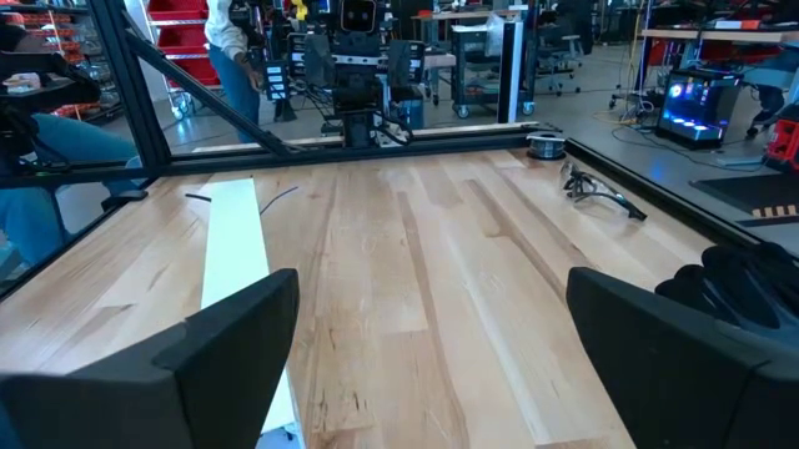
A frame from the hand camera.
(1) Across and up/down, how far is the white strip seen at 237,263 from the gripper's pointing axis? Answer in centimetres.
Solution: To center the white strip seen at 237,263 on the tool axis, the gripper moves 14.3 cm left and 9.0 cm down.
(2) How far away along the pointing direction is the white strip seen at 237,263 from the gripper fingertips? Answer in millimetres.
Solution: 201 mm in the pointing direction.
